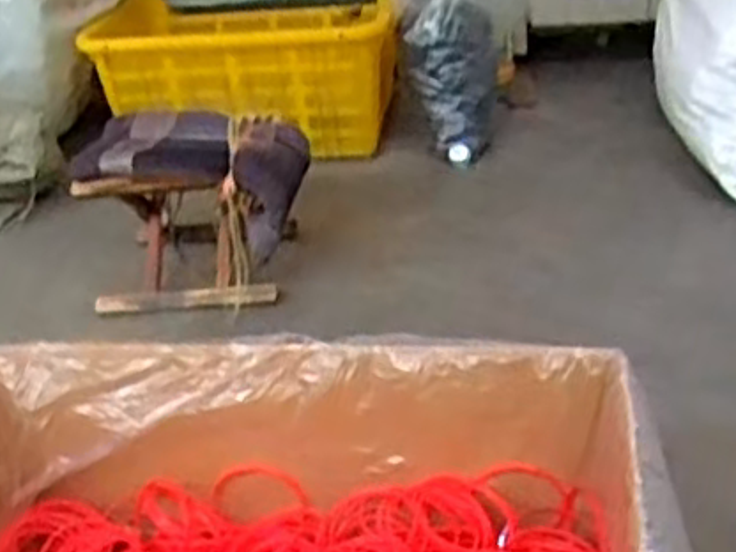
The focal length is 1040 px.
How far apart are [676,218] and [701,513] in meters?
0.66

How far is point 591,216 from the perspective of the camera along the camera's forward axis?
1700 millimetres

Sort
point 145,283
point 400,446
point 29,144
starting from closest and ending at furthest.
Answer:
point 400,446 → point 145,283 → point 29,144

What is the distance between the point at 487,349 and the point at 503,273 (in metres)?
0.78

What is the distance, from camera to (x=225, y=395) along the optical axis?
89.8 centimetres

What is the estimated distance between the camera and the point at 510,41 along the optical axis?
2.22 m

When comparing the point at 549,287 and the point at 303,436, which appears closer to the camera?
the point at 303,436

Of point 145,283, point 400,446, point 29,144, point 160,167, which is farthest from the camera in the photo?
point 29,144

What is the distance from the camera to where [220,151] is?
154.5 cm

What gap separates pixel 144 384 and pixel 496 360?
0.997 feet

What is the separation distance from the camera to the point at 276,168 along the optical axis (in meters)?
1.51

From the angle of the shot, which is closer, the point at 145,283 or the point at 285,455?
the point at 285,455

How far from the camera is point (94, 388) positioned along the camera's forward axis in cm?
90.7

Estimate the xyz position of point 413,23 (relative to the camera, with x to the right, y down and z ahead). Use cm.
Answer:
(8.3, -46.5, 192.7)

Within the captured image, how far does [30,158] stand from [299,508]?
1.12 metres

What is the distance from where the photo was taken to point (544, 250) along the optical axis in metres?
1.67

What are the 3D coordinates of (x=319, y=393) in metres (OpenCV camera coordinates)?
(-0.042, 0.100, 0.888)

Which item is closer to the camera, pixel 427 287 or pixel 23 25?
pixel 427 287

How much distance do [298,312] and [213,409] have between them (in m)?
0.67

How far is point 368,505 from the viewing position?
89.8 cm

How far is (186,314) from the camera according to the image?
5.203ft

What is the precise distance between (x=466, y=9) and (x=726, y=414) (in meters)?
0.94

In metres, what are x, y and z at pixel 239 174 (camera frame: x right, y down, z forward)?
(-0.183, -0.145, 1.494)
